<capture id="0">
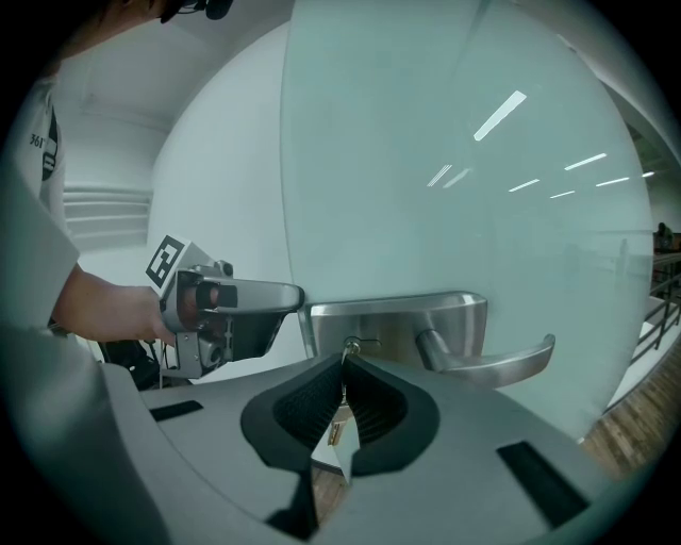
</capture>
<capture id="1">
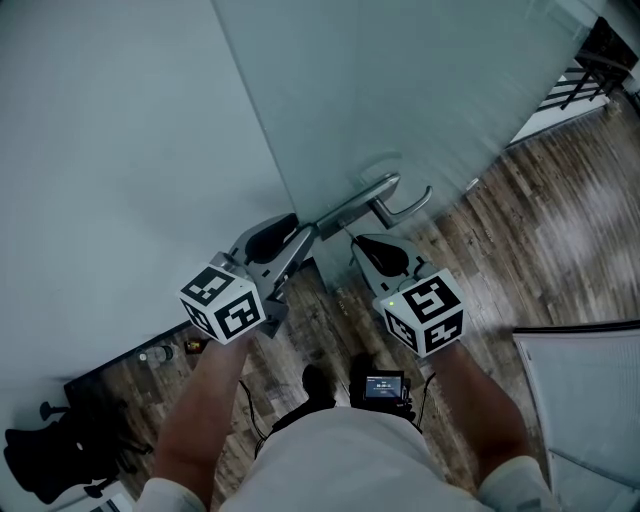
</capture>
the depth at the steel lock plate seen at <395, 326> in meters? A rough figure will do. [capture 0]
0.14 m.
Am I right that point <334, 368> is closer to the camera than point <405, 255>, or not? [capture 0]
Yes.
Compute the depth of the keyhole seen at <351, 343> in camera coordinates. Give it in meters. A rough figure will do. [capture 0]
0.15 m.
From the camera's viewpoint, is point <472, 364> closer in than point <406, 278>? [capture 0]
Yes.
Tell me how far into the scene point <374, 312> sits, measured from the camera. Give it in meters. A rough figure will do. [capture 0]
0.14 m.
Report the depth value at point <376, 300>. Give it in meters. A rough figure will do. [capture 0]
0.14 m.
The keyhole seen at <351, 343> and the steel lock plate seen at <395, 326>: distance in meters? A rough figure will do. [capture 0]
0.04 m.
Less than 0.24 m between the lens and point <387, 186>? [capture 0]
Yes.
